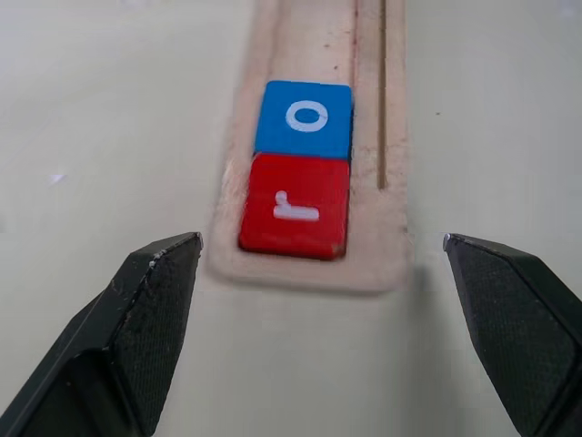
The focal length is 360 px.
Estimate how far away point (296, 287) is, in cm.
10.7
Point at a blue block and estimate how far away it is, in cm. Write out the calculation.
Location: (306, 117)
Opposite edges: (260, 115), (351, 122)
Span in pixels = √((351 − 260)² + (122 − 115)²) = 91 px
True span ≈ 3.1 cm
Distance from the camera = focal length × true span / span in pixels = 360 × 3.1 / 91 = 12.3 cm
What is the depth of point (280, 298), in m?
0.106
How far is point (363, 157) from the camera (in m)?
0.121
